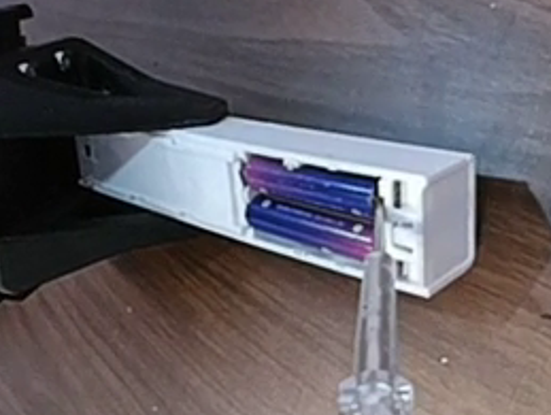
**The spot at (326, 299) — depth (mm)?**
approximately 205 millimeters

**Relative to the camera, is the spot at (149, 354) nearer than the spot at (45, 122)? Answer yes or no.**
no

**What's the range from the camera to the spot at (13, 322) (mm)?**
approximately 346 millimeters

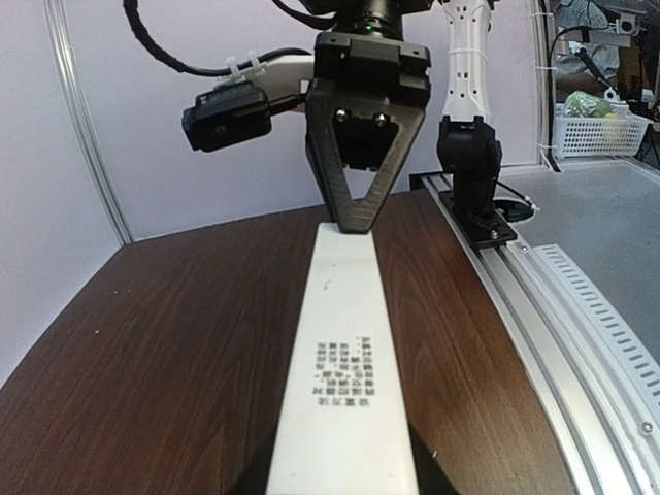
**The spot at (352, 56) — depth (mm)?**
approximately 160 millimeters

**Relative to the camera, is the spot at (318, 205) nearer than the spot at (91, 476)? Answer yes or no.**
no

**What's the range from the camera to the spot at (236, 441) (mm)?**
approximately 255 millimeters

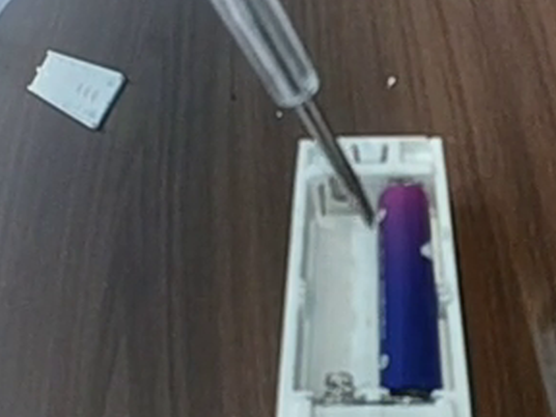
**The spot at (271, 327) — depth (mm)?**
approximately 167 millimeters

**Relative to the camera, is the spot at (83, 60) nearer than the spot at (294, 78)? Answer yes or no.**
no

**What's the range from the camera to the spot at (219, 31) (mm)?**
approximately 256 millimeters

